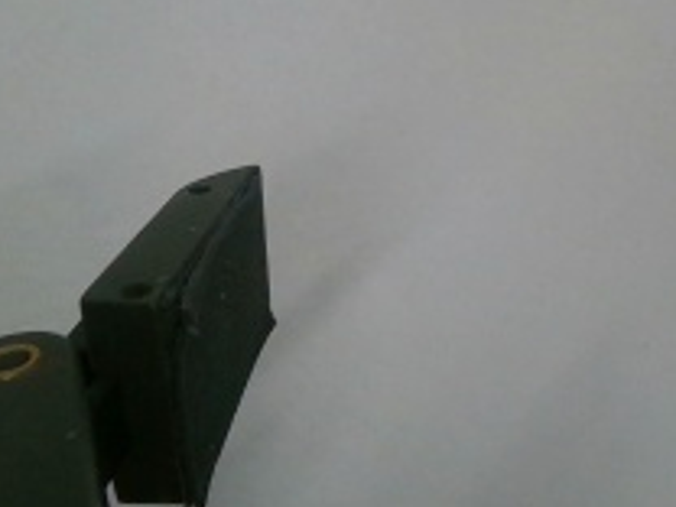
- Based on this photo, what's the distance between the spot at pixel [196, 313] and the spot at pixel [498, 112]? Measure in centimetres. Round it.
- Approximately 14 cm.
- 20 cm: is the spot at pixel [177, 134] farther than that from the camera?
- Nope.
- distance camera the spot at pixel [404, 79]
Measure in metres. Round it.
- Approximately 0.19 m.
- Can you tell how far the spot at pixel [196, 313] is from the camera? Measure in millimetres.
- Approximately 76 mm.
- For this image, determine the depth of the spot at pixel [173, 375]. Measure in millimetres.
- Approximately 72 mm.
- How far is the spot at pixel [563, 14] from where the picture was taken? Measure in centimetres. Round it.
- Approximately 22 cm.
